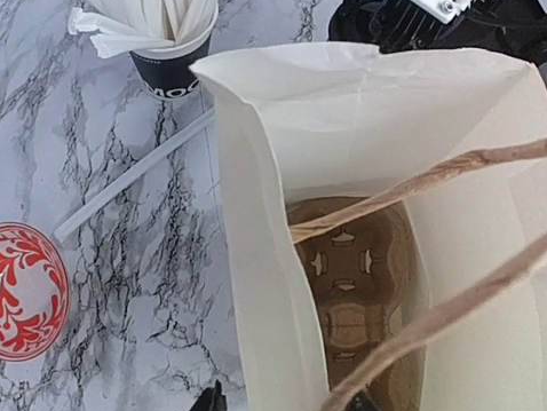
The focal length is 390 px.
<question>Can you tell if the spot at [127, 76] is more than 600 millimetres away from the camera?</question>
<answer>Nope.</answer>
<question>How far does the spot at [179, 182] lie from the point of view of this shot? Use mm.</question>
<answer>363 millimetres.</answer>
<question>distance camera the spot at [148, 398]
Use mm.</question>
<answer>313 millimetres.</answer>
